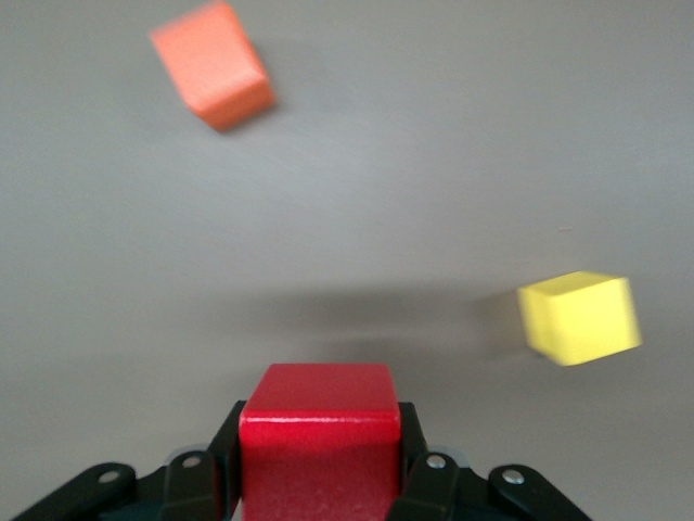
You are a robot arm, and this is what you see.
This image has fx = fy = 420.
Depth to the red block located at (320, 434), please.
approximately 0.127 m
Where along the depth axis is the spot at (562, 51), counting from the camera?
approximately 0.294 m
camera to the spot at (305, 102) distance pls
approximately 0.290 m
Tell me how far into the scene the yellow block located at (579, 318) sits, measured from the camera.
approximately 0.271 m
Which one is deeper in the image, the spot at (517, 293) or the spot at (529, 497)?
the spot at (517, 293)
Out of the spot at (344, 483) and the spot at (141, 342), which one is the farther away?
the spot at (141, 342)
does the camera sit more than 0.62 m from the spot at (77, 173)
Reply YES or NO.
NO
Please estimate how far the red block located at (320, 434) lies from the yellow block located at (579, 318).
approximately 0.215 m
